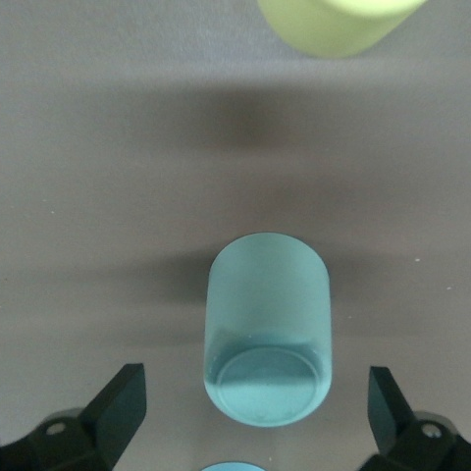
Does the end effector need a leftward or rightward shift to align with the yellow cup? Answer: Right.
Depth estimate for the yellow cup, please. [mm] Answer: Approximately 137 mm.
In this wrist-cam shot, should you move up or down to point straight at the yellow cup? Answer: Up.
